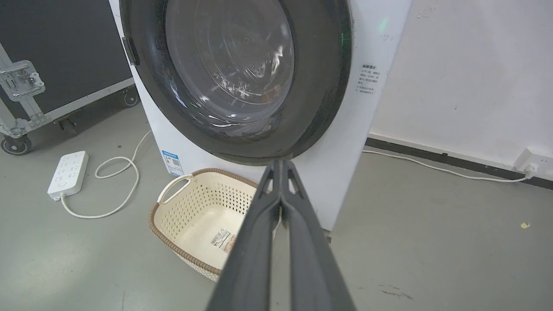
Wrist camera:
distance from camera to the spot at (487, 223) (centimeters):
68
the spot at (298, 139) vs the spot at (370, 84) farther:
spot at (298, 139)
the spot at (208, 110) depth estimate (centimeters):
54
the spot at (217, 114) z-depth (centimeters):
54
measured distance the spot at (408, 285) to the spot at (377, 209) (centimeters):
24
